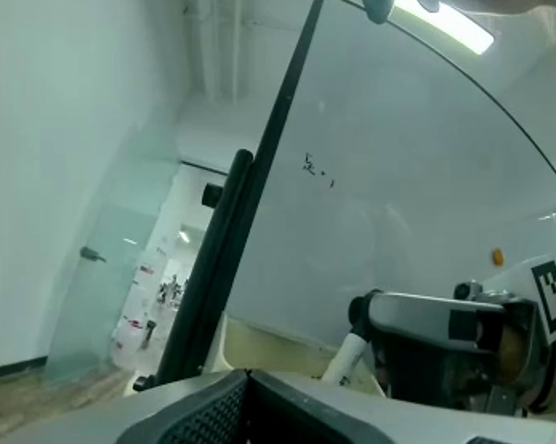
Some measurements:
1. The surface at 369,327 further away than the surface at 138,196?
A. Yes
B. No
B
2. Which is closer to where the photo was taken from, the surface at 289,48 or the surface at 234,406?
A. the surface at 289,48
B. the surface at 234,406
B
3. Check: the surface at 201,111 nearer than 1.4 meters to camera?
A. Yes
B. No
B
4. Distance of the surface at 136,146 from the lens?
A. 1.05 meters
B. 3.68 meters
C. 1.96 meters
C
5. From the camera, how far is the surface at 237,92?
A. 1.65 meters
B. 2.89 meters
B
